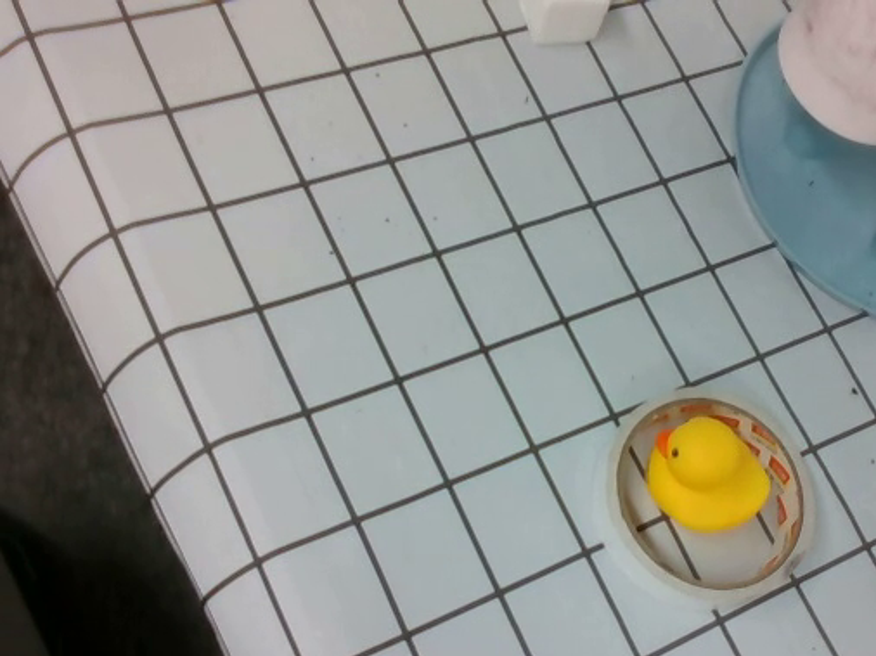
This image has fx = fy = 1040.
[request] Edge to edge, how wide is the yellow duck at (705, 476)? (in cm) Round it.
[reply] 4 cm
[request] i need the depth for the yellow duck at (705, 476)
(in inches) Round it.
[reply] 16 in
